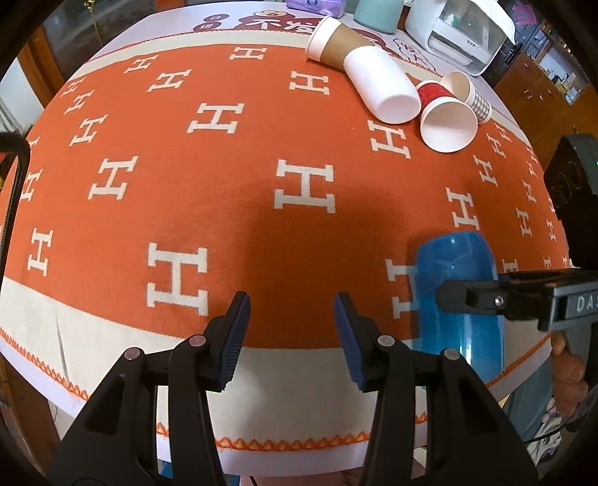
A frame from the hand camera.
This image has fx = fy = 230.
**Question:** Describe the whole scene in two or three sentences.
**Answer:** A table is covered with an orange and cream cloth patterned with pale H shapes, and several paper cups lie on their sides near its far edge. A black two-fingered gripper reaches in from the bottom, while another black gripper on the right is at a blue translucent cup. Household items and wooden furniture are visible in the background.

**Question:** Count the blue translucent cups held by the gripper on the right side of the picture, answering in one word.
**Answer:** One

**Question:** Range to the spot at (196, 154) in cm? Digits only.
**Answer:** 17.4

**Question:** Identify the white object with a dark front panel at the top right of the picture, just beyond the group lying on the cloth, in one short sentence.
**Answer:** It is a white, boxy appliance-like object with a dark front panel.

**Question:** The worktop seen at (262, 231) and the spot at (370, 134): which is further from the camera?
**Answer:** spot at (370, 134)

